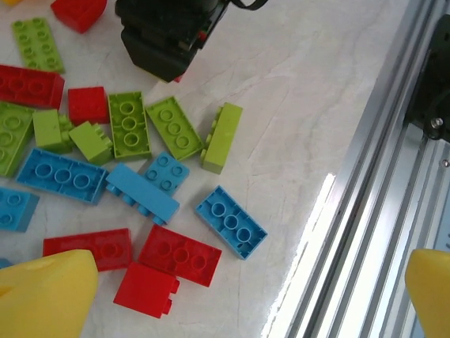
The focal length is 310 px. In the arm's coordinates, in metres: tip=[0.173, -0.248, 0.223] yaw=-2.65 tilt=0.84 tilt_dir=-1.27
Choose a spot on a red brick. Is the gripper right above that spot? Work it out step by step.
Red brick: pixel (180, 253)
Spot straight below the gripper: (204, 267)
Offset right in the picture ≈ -0.021 m
Offset up in the picture ≈ 0.011 m
Picture right, in the arm's axes = (cos(yaw), sin(yaw)) = (cos(-2.65), sin(-2.65)) = (-0.882, -0.472)
Picture up, in the arm's axes = (-sin(yaw), cos(yaw)) = (0.472, -0.882)
Move = offset right × picture right + offset up × picture up = -0.021 × (-0.882, -0.472) + 0.011 × (0.472, -0.882) = (0.024, 0.000) m
Target = tip + move = (0.173, -0.248) + (0.024, 0.000) = (0.197, -0.248) m
Length of the move = √(0.024² + 0.000²) = 0.024 m
Lined up (within 0.02 m)? 0.024 ≥ 0.02, so no
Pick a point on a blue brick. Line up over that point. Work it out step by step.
Blue brick: pixel (230, 221)
Spot straight below the gripper: (204, 267)
Offset right in the picture ≈ 0.023 m
Offset up in the picture ≈ 0.040 m
Picture right, in the arm's axes = (cos(yaw), sin(yaw)) = (cos(-2.65), sin(-2.65)) = (-0.882, -0.472)
Picture up, in the arm's axes = (-sin(yaw), cos(yaw)) = (0.472, -0.882)
Move = offset right × picture right + offset up × picture up = 0.023 × (-0.882, -0.472) + 0.040 × (0.472, -0.882) = (-0.001, -0.046) m
Target = tip + move = (0.173, -0.248) + (-0.001, -0.046) = (0.172, -0.294) m
Length of the move = √((-0.001)² + (-0.046)²) = 0.046 m
Lined up to begin with (within 0.02 m)? 0.046 ≥ 0.02, so no
